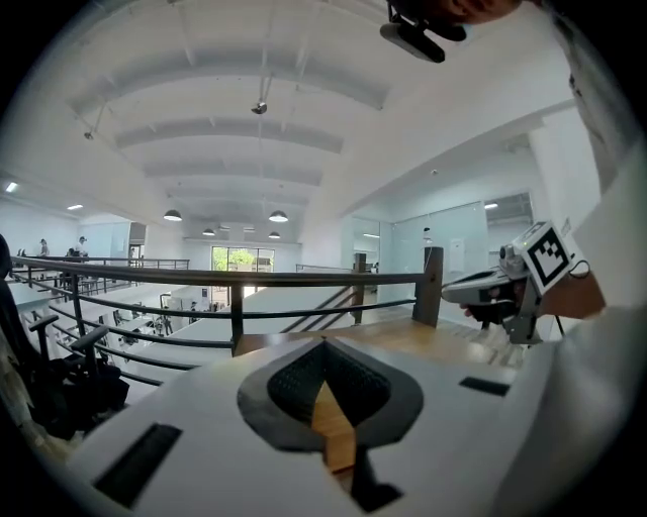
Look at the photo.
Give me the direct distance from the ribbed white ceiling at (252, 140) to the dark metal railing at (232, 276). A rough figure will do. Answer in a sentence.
They're about 3.9 m apart.
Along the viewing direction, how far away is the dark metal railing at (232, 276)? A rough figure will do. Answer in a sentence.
That's 0.7 m.
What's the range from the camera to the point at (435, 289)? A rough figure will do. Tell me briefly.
Depth: 1.4 m.
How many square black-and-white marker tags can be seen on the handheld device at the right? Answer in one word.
One
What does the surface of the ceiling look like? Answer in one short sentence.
It is white and curved, with raised ribs running across it.
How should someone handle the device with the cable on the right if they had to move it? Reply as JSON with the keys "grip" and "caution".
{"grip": "hold it firmly by its body or handle", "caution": "avoid tugging the cable or covering the printed marker"}
